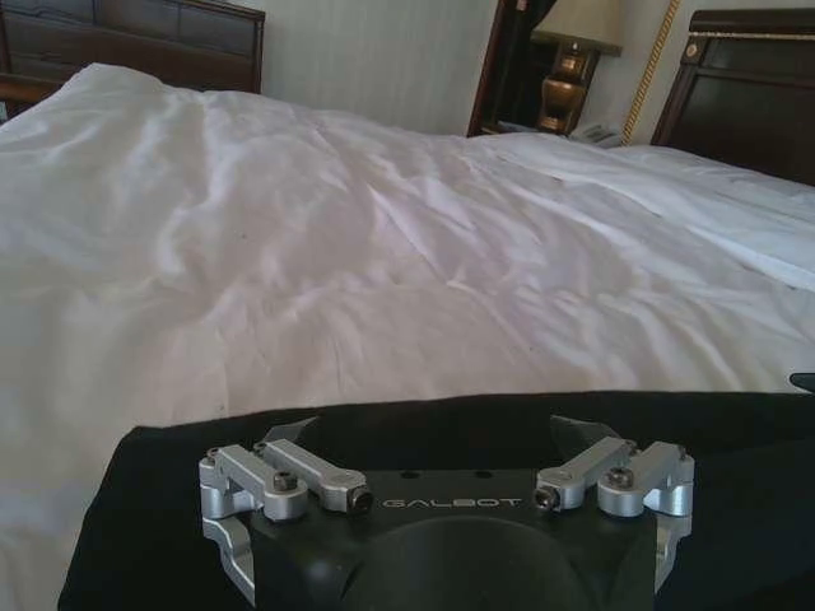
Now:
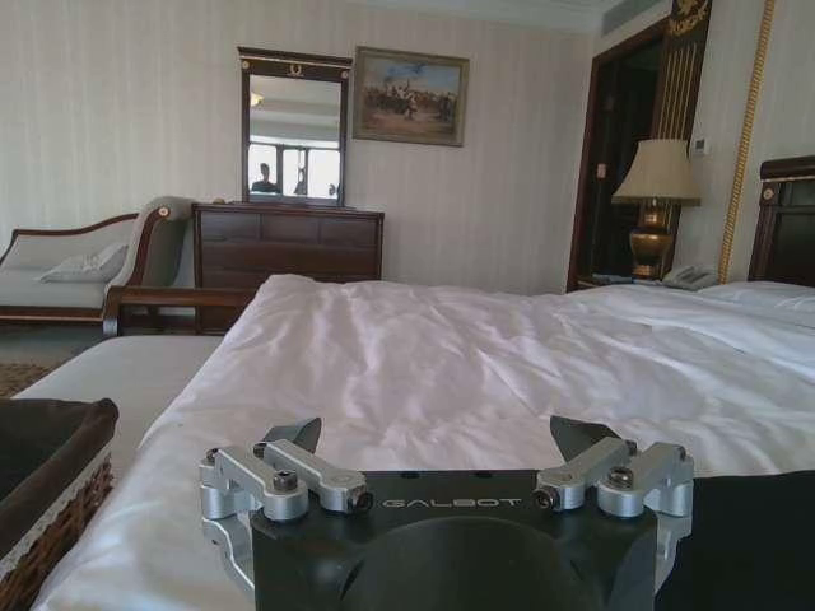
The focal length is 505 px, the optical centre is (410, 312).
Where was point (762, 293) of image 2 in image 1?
[665, 158]
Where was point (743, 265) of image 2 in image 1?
[647, 128]
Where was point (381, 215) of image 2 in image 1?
[261, 15]
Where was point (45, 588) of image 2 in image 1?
out of view
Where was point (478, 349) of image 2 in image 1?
[369, 186]
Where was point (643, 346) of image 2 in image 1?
[561, 202]
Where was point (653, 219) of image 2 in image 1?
[570, 65]
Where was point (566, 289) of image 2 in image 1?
[468, 134]
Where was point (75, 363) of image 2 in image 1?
out of view
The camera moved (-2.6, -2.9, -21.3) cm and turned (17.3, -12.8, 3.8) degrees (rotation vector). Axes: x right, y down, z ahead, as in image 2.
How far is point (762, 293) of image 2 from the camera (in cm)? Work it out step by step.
Same point in image 1: (665, 158)
Lens distortion: small
Without the rotation = (665, 158) rotated by (-17.3, 12.8, -3.8) degrees = (801, 283)
Parallax in x = 801 - 762 = 39 px
Pixels from centre = 801 - 410 = 391 px
Depth = (focal length * move right - pixels from centre * move ahead) / parallax = (505 * (-2.6) - 391 * (-21.3)) / 39 = (-1313 - (-8328.3)) / 39 = 7015.3 / 39 = 179.9 cm
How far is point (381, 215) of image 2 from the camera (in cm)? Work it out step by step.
Same point in image 1: (261, 15)
Lens distortion: small
Without the rotation = (261, 15) rotated by (-17.3, 12.8, -3.8) degrees = (376, 207)
Parallax in y = 207 - 215 = -8 px, too small to triangulate
Depth by eye ~ 319.9 cm
